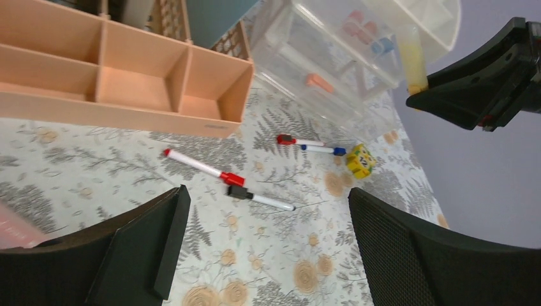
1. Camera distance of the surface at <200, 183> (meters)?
0.334 m
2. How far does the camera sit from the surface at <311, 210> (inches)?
16.6 in
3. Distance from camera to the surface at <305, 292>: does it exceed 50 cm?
No
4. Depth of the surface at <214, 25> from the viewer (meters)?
0.333 m
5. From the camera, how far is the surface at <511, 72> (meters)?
0.253 m
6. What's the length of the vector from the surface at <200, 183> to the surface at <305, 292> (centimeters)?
19.4 cm
